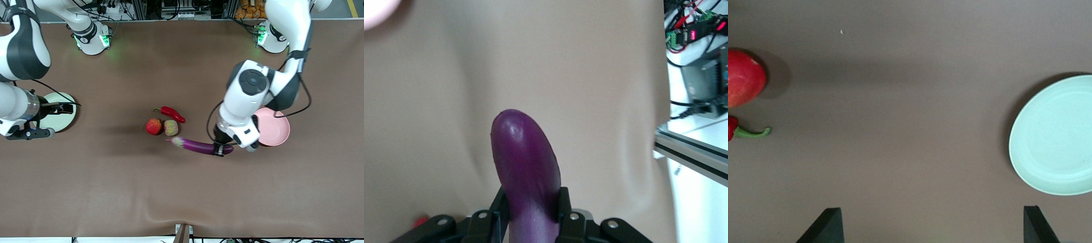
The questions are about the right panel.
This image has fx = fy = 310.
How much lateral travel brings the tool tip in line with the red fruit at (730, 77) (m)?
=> Left 0.281 meters
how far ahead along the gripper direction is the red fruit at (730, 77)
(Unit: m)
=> 0.248 meters
